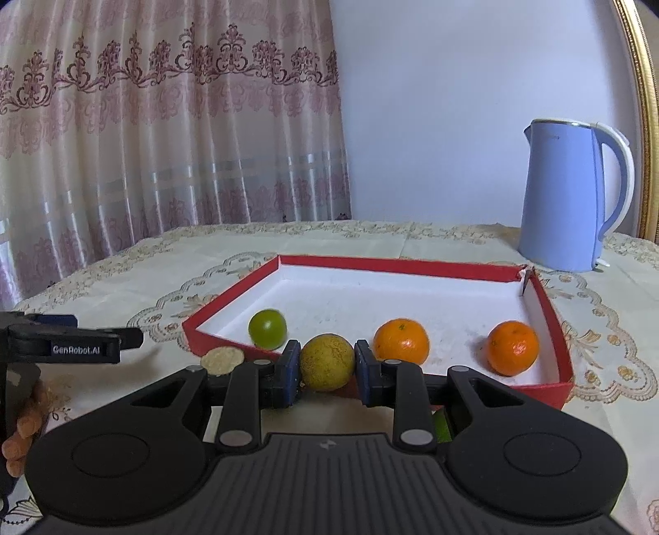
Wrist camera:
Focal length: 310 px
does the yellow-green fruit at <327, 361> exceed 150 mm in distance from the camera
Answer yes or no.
No.
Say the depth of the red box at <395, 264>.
That's 35.2 cm.
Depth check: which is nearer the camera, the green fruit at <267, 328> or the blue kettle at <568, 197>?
That would be the green fruit.
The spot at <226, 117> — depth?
It's roughly 95.9 cm from the lens.
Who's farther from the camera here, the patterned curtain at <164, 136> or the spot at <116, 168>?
The patterned curtain at <164, 136> is further away.
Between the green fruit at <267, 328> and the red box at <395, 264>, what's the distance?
Somewhere around 17.3 cm.
